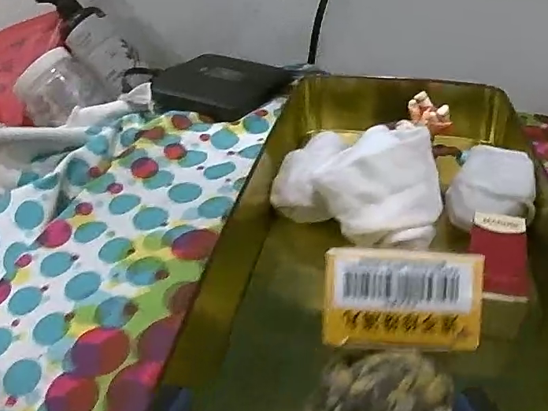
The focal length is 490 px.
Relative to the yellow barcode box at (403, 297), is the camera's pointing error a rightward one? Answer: No.
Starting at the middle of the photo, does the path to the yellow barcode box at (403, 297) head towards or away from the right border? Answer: Towards.
